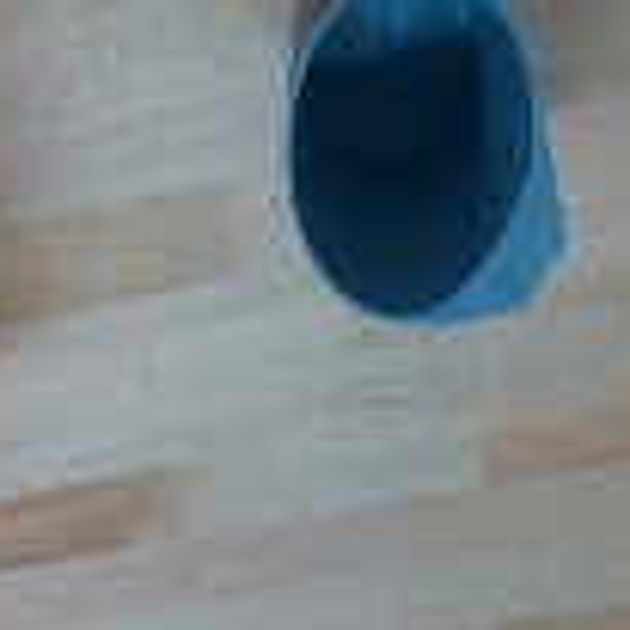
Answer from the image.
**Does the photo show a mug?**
yep

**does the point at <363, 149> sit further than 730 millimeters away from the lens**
nope

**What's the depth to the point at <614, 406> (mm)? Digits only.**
389

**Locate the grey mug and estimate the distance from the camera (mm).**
not in the image

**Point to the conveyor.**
no conveyor in view

